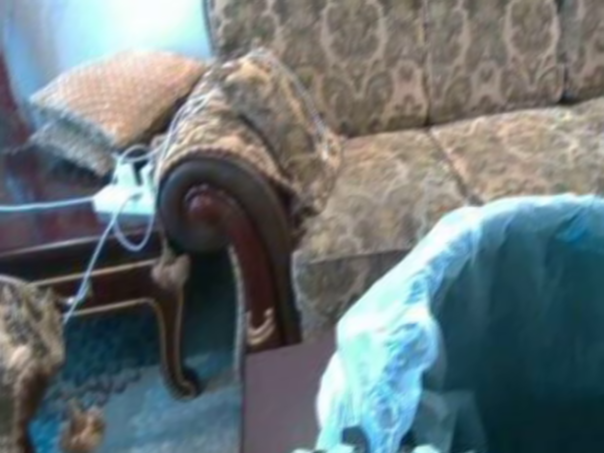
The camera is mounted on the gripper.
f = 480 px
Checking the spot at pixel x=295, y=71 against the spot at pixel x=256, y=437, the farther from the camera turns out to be the spot at pixel x=295, y=71.
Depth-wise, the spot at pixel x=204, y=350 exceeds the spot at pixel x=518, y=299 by 4.8ft.
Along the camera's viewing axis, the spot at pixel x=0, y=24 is 6.5ft out.
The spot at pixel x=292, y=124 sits 4.6ft from the camera.
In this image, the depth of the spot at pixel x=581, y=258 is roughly 0.7ft.
